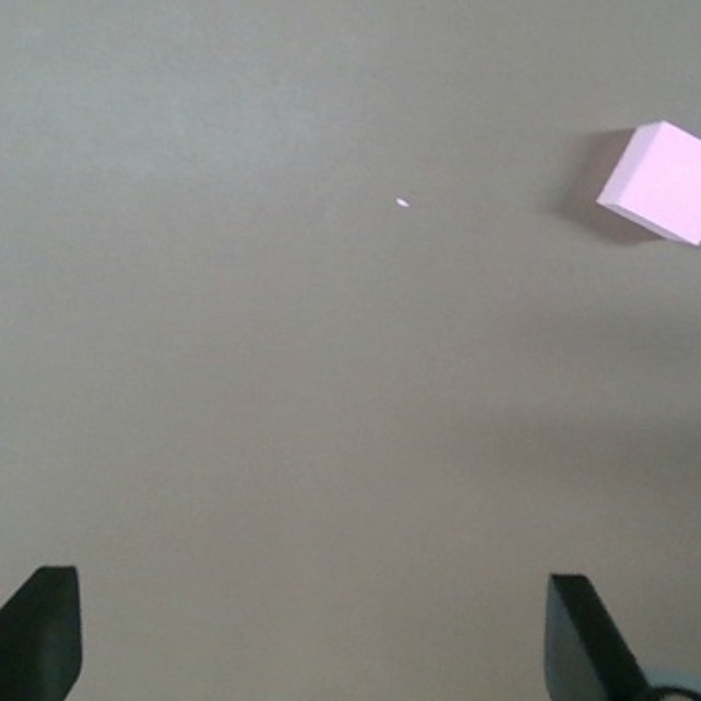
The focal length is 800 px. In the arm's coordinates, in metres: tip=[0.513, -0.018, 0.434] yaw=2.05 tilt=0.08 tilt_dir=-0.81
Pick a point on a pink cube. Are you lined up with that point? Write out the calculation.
Pink cube: at (673, 182)
Going straight down, the gripper lands at: (393, 333)
Offset right in the picture ≈ 0.184 m
Offset up in the picture ≈ 0.105 m
Picture right, in the arm's axes = (cos(yaw), sin(yaw)) = (cos(2.05), sin(2.05)) = (-0.461, 0.887)
Picture up, in the arm's axes = (-sin(yaw), cos(yaw)) = (-0.887, -0.461)
Move = offset right × picture right + offset up × picture up = 0.184 × (-0.461, 0.887) + 0.105 × (-0.887, -0.461) = (-0.178, 0.115) m
Goal = tip + move = (0.513, -0.018) + (-0.178, 0.115) = (0.335, 0.097) m
Length of the move = √((-0.178)² + 0.115²) = 0.212 m
Lined up (within 0.02 m)? 0.212 ≥ 0.02, so no
